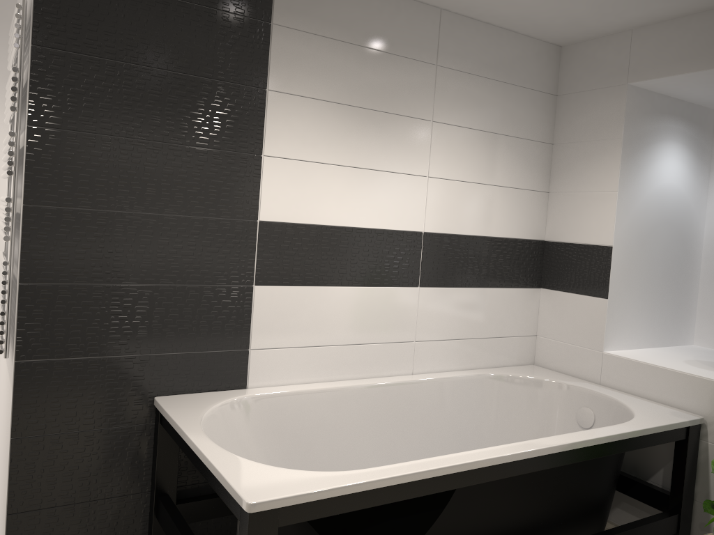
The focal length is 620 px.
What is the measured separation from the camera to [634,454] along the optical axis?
3.07 m

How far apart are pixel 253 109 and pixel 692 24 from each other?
2.09m

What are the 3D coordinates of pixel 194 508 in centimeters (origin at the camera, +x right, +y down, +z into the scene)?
(-66, 107, 253)

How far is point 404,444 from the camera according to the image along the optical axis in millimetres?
3007

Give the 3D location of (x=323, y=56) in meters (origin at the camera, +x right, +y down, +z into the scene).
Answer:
(-0.15, -0.85, 2.76)

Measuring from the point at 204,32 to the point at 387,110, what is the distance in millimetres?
921

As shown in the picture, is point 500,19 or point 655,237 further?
point 655,237

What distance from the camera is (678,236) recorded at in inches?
139

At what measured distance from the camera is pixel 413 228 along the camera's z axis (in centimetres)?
309

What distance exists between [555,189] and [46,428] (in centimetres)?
280

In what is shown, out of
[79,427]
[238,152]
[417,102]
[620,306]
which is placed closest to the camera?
[79,427]

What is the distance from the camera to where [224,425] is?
2.44m

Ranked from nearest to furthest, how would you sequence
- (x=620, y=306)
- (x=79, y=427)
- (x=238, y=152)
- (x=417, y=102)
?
(x=79, y=427) < (x=238, y=152) < (x=417, y=102) < (x=620, y=306)

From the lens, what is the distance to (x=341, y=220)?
9.41 feet

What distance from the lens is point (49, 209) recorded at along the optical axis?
223cm

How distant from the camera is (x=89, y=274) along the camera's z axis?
2314 millimetres

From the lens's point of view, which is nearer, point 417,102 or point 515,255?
point 417,102

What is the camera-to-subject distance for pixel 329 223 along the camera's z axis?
2.84 meters

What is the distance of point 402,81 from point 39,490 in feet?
7.59

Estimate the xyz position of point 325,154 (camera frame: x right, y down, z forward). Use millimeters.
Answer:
(-144, -421, 2801)

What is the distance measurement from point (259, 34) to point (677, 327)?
2.83m

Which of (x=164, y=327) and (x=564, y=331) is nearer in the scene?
(x=164, y=327)

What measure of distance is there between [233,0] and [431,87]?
107 centimetres
